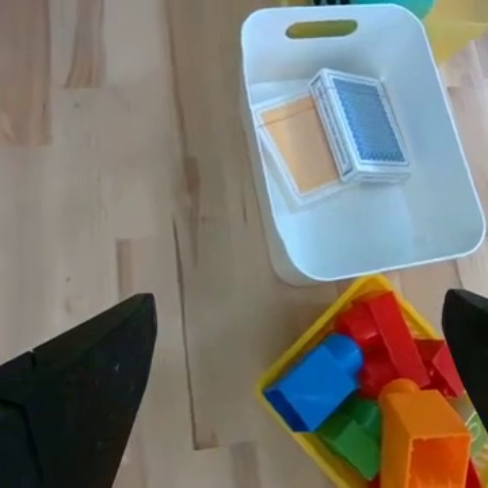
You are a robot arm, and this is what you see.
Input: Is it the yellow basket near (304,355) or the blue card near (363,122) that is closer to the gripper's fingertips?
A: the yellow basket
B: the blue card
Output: A
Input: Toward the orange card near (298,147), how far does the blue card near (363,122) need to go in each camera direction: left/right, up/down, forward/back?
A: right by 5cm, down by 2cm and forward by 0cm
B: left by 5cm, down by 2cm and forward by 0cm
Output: B
